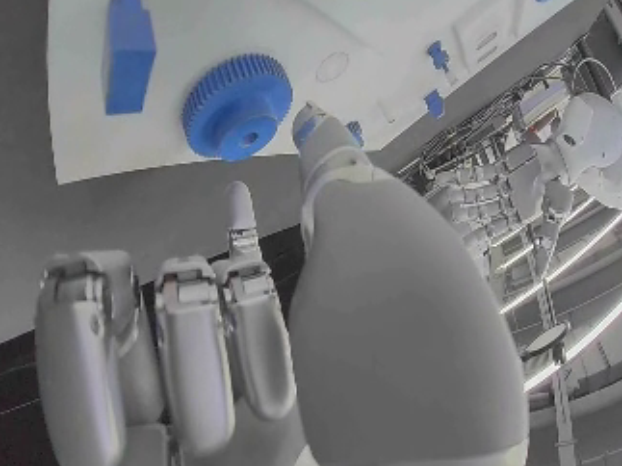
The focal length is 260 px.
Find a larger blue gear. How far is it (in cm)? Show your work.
Position in the image: (235, 108)
Endpoints: (194, 150), (280, 64)
Span in pixels = √((280 - 194)² + (150 - 64)²) = 122 px
Real span ≈ 5.8 cm
Distance from the camera = focal length × real span / span in pixels = 260 × 5.8 / 122 = 12.4 cm
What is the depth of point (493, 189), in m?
0.312
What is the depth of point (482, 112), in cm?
54.1
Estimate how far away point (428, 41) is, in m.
0.169
